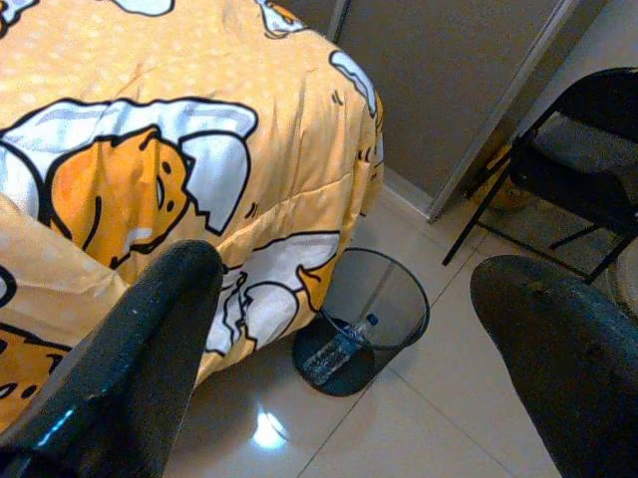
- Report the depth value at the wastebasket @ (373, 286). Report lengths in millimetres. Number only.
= 914
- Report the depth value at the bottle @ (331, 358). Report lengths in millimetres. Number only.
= 888
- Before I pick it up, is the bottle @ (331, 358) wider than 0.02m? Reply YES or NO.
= YES.
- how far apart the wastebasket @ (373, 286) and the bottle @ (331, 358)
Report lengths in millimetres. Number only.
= 183
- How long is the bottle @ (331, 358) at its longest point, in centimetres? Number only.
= 20.6
